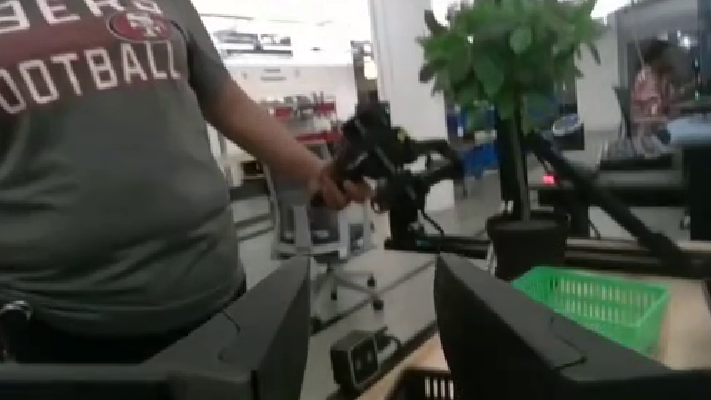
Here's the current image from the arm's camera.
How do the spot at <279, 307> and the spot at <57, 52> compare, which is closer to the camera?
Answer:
spot at <279, 307>
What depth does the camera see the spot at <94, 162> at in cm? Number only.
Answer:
57
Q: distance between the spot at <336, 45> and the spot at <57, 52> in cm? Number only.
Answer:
451
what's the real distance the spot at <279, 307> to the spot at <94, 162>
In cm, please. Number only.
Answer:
60
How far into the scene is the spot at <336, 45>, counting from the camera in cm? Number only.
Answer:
483
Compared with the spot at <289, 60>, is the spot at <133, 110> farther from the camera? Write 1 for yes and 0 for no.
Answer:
0
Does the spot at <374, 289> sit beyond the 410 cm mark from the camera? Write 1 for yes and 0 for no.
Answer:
0
